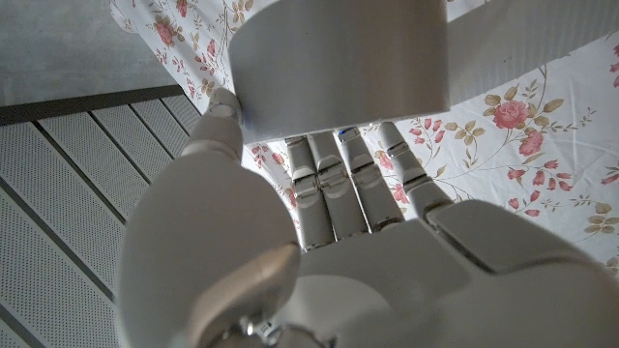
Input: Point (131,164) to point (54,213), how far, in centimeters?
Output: 33.7 cm.
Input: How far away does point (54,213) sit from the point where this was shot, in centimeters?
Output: 86.7 cm.
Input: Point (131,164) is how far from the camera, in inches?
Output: 44.2 in.
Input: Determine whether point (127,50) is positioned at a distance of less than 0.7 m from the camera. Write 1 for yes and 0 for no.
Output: 0
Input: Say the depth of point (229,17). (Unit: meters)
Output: 0.545 m.
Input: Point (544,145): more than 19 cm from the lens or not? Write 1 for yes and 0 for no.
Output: 1
